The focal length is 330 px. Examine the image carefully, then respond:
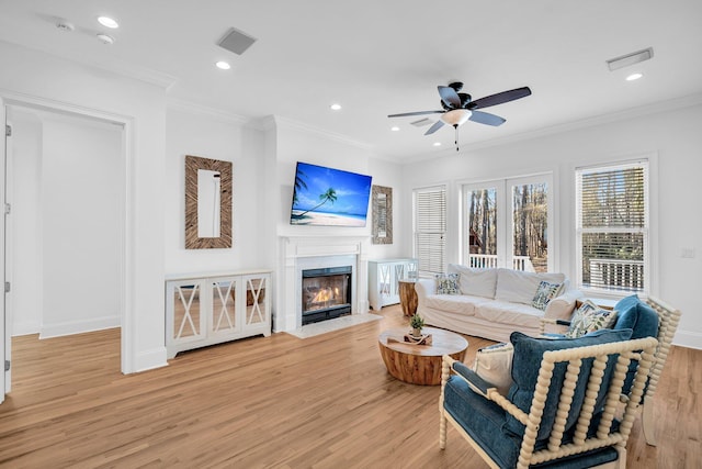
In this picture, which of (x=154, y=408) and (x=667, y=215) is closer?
(x=154, y=408)

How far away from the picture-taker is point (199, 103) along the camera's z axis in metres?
4.09

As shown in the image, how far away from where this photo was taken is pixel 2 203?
8.73 feet

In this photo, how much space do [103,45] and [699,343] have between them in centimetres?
681

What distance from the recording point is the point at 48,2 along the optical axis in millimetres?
2297

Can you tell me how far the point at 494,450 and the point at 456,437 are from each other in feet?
2.54

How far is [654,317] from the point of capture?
1.81 metres

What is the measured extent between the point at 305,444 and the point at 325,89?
330 centimetres

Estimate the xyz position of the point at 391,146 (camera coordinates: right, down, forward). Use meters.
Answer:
(0.72, -1.57, 5.96)

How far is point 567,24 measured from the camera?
2508 mm

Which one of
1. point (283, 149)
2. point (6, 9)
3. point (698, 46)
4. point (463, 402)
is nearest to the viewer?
point (463, 402)

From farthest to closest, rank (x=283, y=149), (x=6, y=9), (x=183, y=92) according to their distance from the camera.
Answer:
(x=283, y=149) > (x=183, y=92) > (x=6, y=9)

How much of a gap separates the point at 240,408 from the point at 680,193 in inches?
209

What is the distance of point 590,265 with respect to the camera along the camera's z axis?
4652 millimetres

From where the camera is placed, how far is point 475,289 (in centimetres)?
487

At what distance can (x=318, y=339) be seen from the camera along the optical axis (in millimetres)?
4234

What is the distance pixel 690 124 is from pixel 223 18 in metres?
5.14

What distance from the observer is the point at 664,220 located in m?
4.06

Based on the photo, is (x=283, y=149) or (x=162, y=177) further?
(x=283, y=149)

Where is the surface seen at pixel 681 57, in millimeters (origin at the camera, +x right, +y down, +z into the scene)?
(2970, -1586, 2984)

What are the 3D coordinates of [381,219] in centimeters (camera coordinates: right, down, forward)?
(60, -30, 660)

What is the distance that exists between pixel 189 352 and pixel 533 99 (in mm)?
4943

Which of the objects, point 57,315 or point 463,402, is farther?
point 57,315
